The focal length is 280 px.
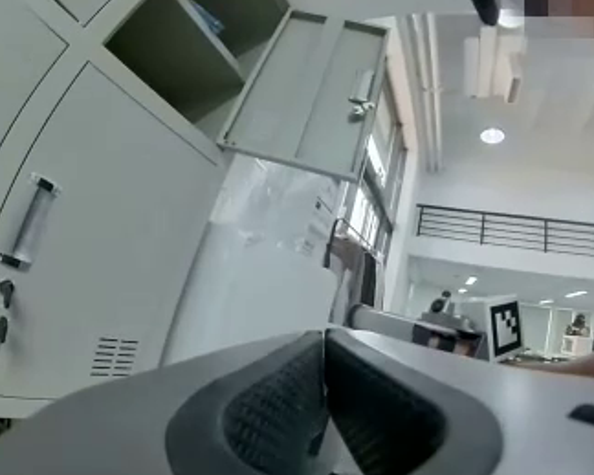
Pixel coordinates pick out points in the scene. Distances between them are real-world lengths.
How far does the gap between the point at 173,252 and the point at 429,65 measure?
5005 millimetres

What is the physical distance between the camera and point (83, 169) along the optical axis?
0.302 m

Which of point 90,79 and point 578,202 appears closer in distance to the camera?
point 90,79

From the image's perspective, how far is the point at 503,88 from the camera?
3.768 metres

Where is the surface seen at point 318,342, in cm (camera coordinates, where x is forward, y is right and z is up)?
(10.6, 0.8, -4.1)

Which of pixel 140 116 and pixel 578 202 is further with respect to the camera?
pixel 578 202

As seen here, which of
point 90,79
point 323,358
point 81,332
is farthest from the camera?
point 81,332

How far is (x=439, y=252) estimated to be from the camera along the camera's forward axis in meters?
6.008

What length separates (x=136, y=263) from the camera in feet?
1.287

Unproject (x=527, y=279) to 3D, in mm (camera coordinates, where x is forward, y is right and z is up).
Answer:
(5126, 5211, -1112)

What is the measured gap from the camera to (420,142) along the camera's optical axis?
5.527m

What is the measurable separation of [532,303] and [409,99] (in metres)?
5.327

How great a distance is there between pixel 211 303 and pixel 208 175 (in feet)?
0.757

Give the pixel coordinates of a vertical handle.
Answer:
(30,222)

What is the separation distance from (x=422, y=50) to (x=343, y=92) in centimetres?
445.7

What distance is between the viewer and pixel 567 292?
180.93 inches

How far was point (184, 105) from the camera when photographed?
2.103ft

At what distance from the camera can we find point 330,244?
212.0cm
